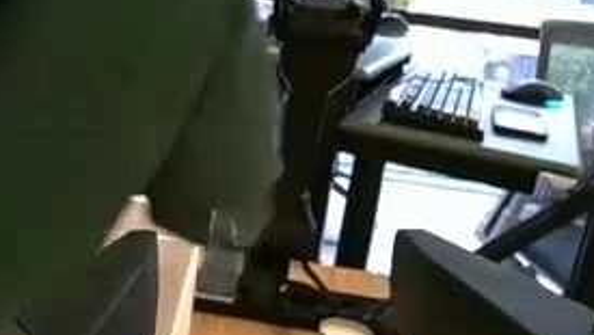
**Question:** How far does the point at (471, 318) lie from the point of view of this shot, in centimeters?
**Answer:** roughly 8.1 cm

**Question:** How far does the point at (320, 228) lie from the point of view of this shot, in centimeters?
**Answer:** roughly 96.5 cm

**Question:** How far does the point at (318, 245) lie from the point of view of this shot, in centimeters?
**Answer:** roughly 90.9 cm

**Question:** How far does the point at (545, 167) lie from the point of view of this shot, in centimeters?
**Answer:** roughly 105.4 cm

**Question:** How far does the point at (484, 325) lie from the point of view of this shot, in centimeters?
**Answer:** roughly 7.9 cm

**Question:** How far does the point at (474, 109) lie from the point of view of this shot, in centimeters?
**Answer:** roughly 118.3 cm

